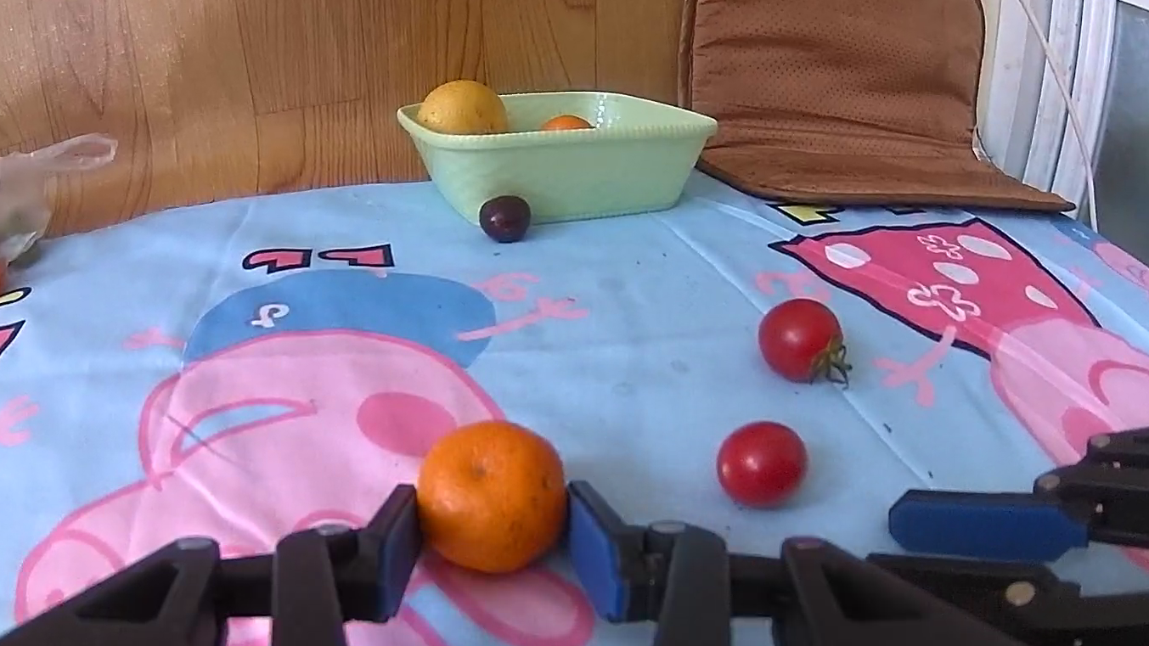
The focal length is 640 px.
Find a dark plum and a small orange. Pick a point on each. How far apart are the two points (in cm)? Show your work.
Dark plum: pixel (504, 217), depth: about 30.7 cm
Small orange: pixel (492, 508), depth: about 13.6 cm
Gap across the image: about 10.1 cm
Depth gap = 30.7 - 13.6 = 17.1 cm
Total distance = sqrt(gap across the image^2 + depth gap^2) = sqrt(10.1^2 + 17.1^2) = 19.9 cm
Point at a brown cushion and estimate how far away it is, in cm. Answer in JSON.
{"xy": [825, 52], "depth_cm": 44.7}
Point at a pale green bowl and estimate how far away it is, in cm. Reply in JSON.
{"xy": [571, 179], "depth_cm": 31.9}
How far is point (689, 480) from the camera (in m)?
0.17
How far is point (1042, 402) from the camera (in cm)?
18.6
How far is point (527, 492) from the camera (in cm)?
13.8
